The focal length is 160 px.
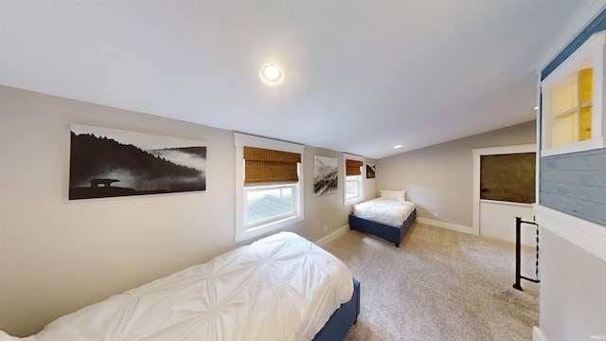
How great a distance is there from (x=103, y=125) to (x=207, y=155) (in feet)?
2.43

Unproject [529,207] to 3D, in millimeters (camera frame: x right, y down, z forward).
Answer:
(4363, 720, 3145)

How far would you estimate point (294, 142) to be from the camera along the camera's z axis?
2674mm

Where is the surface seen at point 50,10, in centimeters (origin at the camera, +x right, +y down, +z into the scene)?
(-104, -66, 68)

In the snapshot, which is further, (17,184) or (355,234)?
(355,234)

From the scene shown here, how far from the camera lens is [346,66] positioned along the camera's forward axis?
1.17 metres

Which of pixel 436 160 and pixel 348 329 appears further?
pixel 436 160

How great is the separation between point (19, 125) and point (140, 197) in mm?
732

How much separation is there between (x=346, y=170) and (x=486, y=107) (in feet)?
7.65

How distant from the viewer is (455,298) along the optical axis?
1.88 meters

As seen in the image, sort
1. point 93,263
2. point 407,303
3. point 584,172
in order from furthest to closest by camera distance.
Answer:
point 407,303 → point 93,263 → point 584,172

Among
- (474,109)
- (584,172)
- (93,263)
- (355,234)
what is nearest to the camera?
(584,172)

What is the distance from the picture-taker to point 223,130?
1886 millimetres

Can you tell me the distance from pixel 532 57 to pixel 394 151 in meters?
3.12

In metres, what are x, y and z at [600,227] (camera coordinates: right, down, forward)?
(1.51, 0.29, 0.83)

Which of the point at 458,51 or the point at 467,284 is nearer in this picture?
the point at 458,51

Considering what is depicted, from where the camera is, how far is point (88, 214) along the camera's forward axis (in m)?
1.20

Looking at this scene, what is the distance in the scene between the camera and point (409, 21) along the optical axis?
89 centimetres

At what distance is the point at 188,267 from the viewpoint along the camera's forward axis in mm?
1601

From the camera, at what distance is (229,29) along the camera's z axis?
0.84m

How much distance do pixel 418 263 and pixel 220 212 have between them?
2.99 metres

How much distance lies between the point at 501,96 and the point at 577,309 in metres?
2.07

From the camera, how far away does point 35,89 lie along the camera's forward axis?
1028 mm
